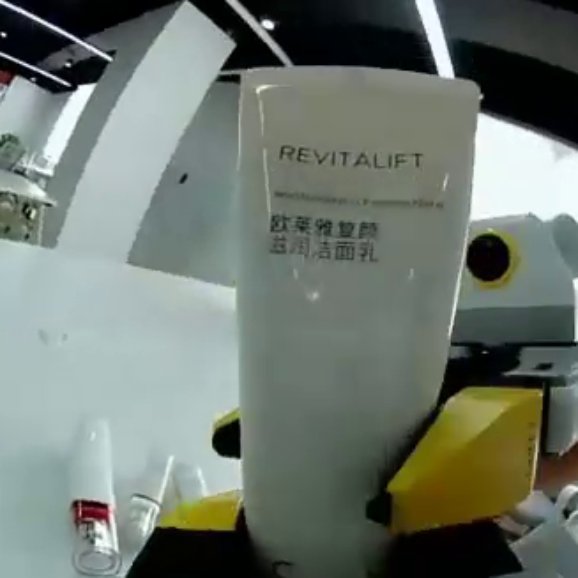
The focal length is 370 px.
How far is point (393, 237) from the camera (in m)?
0.063
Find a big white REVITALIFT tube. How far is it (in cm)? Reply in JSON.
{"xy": [356, 156], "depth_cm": 6.0}
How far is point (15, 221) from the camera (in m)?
2.747
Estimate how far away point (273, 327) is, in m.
0.068
